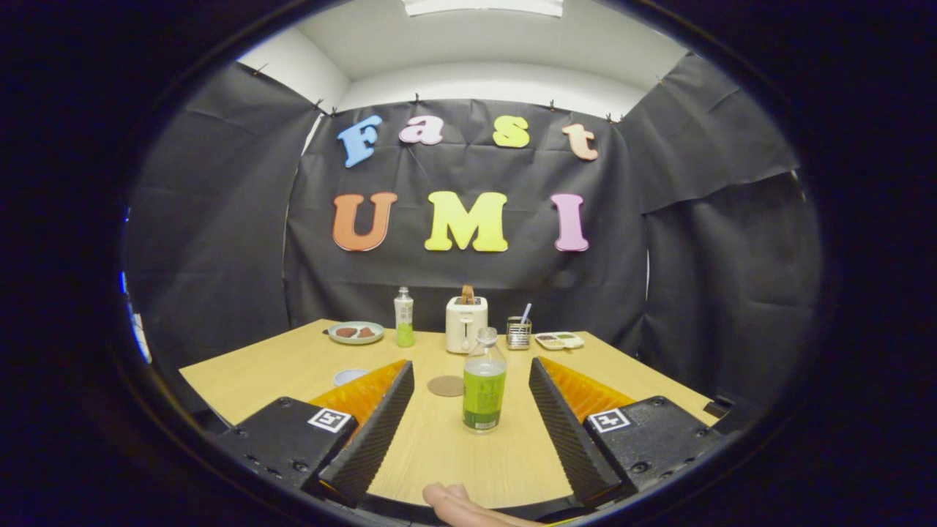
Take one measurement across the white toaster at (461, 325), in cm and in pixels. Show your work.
True size ≈ 12.1 cm
Edges: (446, 325), (487, 325)
Size in the image = 487 - 446 = 41 px
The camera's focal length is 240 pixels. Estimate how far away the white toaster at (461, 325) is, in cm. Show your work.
Depth = focal length * true size / size in the image = 240 * 12.1 / 41 = 70.8 cm
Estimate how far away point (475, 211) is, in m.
0.991
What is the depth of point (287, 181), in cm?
85.0
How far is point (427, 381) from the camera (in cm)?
47.6
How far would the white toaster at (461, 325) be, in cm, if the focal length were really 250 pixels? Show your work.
Depth = focal length * true size / size in the image = 250 * 12.1 / 41 = 73.8 cm
